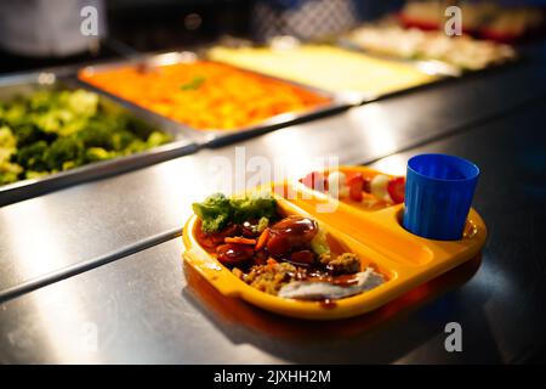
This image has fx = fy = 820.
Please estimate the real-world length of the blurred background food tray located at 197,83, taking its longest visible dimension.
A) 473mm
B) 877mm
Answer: A
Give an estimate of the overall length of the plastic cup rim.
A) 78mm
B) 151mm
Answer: A
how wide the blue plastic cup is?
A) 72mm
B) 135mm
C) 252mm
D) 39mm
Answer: A
